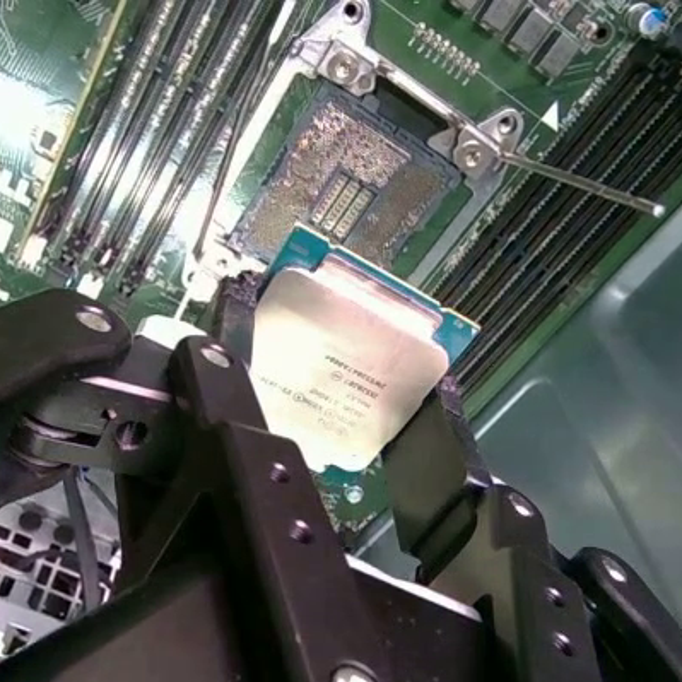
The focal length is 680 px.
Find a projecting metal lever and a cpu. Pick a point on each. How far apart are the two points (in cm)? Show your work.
Projecting metal lever: at (576, 180), depth ≈ 16.5 cm
Cpu: at (358, 351), depth ≈ 14.3 cm
Offset in the image plane ≈ 7.2 cm
Depth offset = 16.5 - 14.3 = 2.2 cm
Total distance = √(offset in the image plane² + depth offset²) = √(7.2² + 2.2²) = 7.5 cm
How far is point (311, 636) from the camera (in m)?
0.065
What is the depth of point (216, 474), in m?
0.085
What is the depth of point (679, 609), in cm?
15.5
